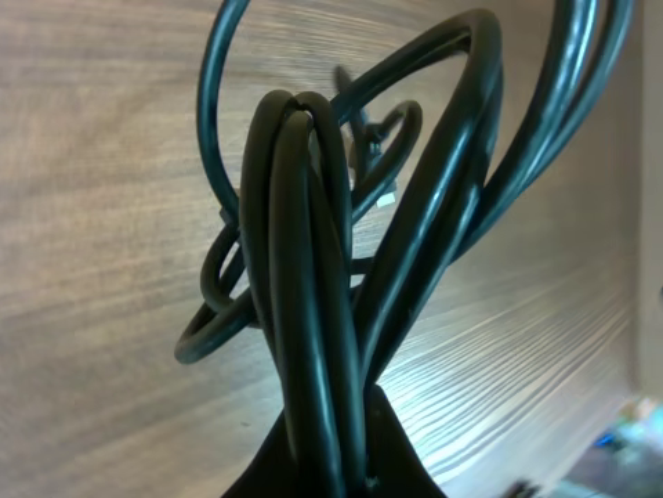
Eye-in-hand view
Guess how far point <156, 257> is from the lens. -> ~24.2 centimeters
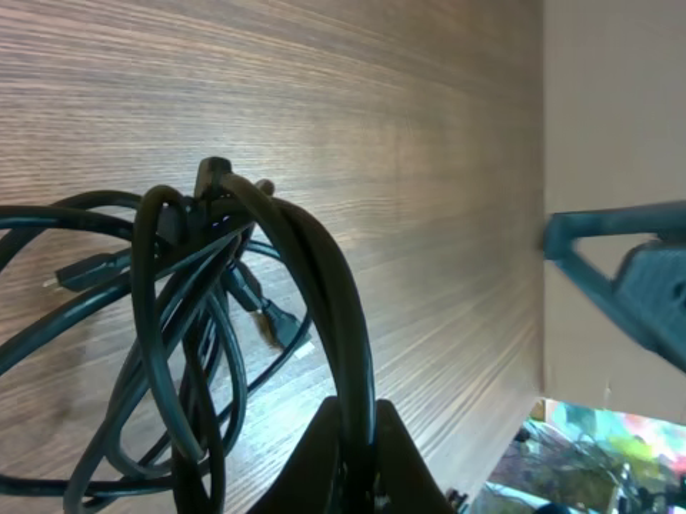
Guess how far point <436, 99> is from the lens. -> ~47.4 centimeters
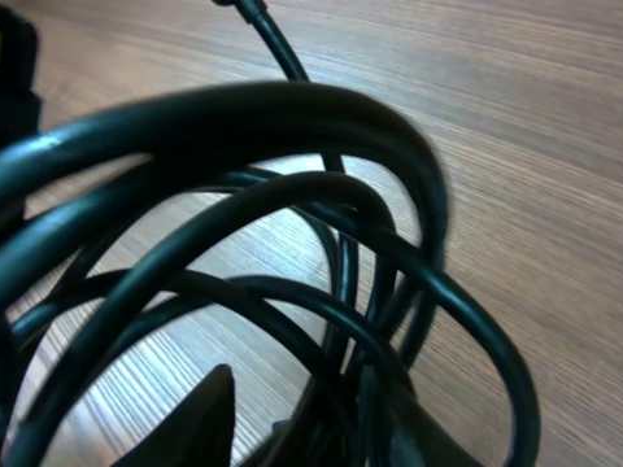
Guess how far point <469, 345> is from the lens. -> ~27.4 centimeters
